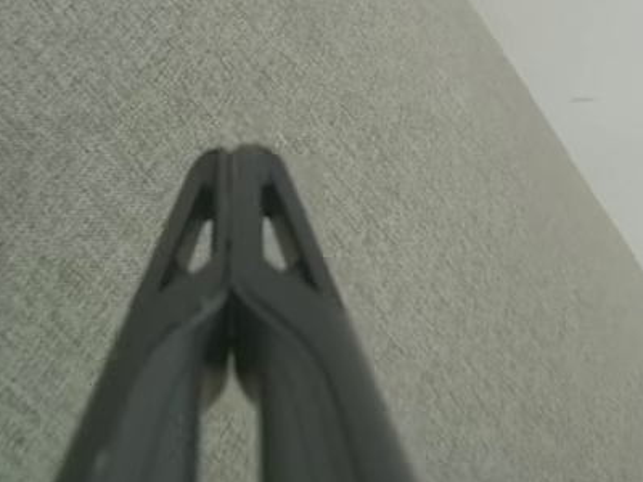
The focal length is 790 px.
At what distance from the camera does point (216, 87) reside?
0.194 m

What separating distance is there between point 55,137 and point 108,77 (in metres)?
0.022

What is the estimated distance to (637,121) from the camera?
0.670 m

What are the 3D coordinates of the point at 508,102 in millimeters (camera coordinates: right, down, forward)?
(91, -68, 395)

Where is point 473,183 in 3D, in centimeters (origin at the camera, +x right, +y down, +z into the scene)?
(5.8, -2.2, 31.3)

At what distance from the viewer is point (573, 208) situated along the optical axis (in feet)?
1.413

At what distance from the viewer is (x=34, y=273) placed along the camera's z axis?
0.463 ft

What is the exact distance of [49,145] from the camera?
14.9 centimetres

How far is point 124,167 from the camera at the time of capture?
16.3 centimetres

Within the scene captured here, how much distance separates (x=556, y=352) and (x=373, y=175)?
13.0 centimetres

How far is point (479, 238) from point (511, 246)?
0.105 ft

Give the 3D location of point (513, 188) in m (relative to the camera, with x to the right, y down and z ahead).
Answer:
(0.083, -0.022, 0.355)

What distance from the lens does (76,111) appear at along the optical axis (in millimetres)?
156

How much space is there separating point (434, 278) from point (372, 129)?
0.170ft

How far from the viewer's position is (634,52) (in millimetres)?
634

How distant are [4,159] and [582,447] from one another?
25.7cm

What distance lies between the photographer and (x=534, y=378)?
303 mm
